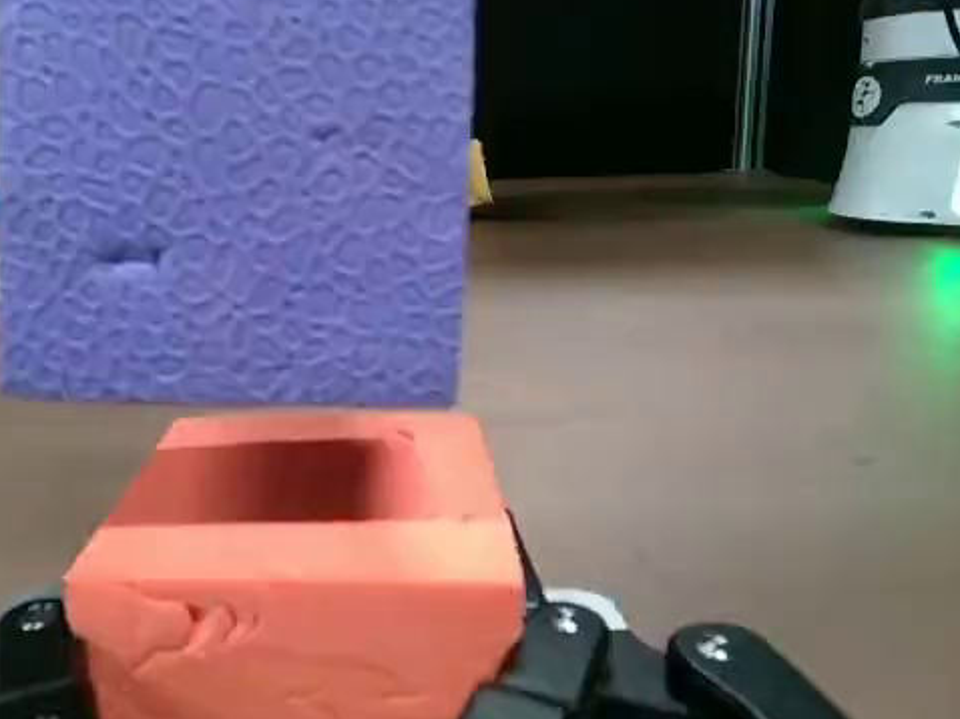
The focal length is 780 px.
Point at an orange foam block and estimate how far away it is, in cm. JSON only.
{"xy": [300, 583], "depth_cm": 9.4}
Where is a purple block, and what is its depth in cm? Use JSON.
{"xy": [237, 93], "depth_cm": 8.1}
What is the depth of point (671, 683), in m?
0.10
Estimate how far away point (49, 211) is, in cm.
8.4
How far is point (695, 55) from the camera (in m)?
1.32
